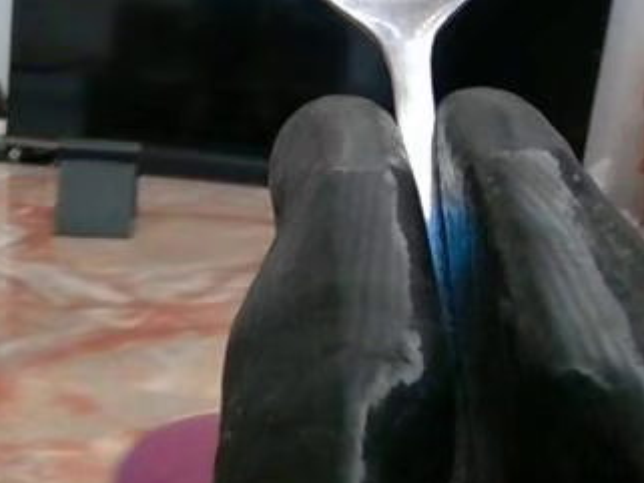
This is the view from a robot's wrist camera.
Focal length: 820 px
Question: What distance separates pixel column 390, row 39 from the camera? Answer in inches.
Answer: 4.2 inches

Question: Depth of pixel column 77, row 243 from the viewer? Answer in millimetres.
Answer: 673 millimetres

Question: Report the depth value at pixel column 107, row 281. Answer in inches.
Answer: 23.4 inches

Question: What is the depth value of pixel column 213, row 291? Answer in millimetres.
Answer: 600 millimetres

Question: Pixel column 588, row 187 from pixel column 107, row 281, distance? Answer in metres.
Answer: 0.551 metres

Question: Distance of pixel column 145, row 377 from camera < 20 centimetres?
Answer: no

